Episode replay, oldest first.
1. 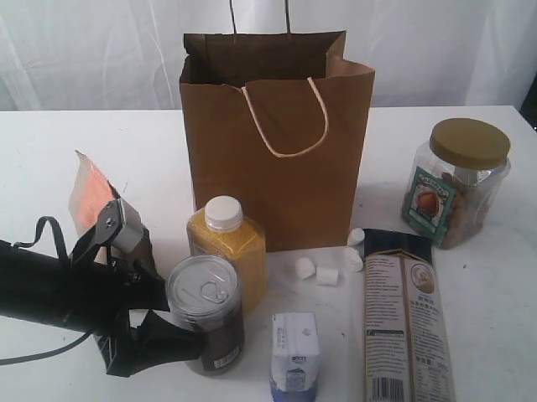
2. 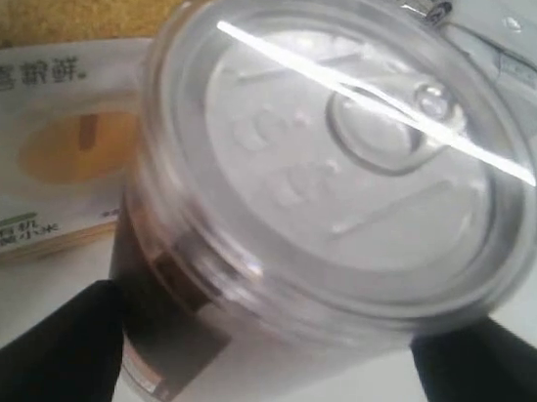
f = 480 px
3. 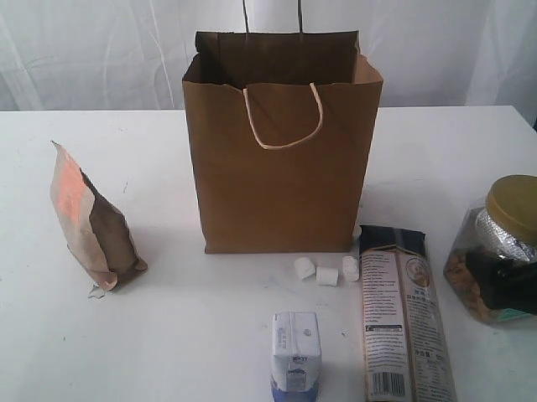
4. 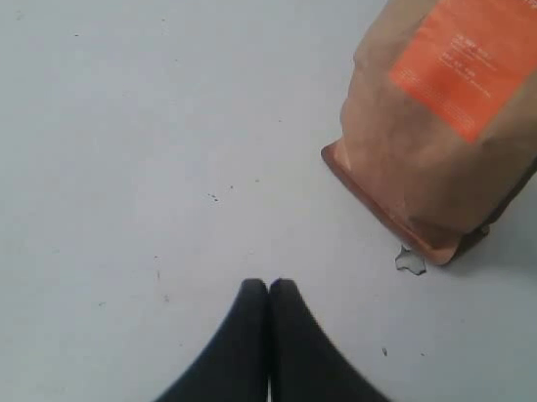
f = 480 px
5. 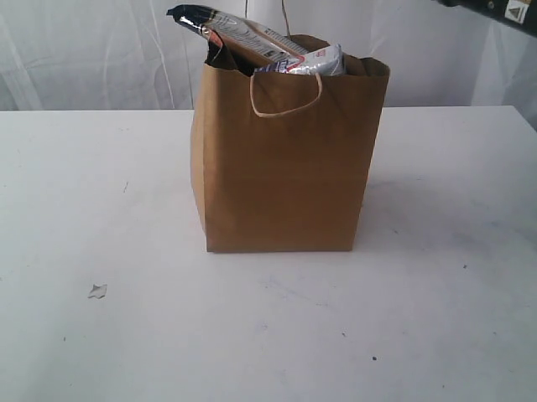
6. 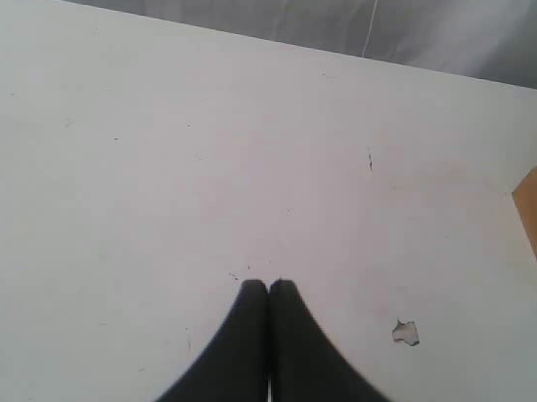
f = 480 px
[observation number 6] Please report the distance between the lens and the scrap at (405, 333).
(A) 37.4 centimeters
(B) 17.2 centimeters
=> A
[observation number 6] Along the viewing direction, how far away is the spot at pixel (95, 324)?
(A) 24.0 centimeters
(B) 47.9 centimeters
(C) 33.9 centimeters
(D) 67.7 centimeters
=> C
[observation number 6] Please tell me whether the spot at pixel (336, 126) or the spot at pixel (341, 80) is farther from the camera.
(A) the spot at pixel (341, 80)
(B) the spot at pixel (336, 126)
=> A
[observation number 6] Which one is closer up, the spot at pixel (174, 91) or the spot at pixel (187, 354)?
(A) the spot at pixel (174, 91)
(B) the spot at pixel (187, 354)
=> B
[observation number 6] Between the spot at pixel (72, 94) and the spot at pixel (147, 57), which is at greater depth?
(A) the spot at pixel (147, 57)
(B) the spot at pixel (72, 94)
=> A
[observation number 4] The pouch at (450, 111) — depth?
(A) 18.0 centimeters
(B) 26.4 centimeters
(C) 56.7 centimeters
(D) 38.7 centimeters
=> B
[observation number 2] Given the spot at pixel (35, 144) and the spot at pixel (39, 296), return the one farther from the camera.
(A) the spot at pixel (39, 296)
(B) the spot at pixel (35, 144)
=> A
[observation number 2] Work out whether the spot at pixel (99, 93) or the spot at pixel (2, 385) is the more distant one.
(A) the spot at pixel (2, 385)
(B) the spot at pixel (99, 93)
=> B
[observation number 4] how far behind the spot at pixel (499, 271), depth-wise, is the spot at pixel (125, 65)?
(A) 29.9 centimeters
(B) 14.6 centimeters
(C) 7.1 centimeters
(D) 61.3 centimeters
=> C
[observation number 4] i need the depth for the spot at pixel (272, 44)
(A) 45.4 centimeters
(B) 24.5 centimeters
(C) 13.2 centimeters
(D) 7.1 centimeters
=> A
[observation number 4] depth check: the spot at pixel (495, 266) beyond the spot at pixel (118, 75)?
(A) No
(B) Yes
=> A
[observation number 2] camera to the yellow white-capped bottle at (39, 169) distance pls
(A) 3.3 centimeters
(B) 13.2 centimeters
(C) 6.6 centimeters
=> B
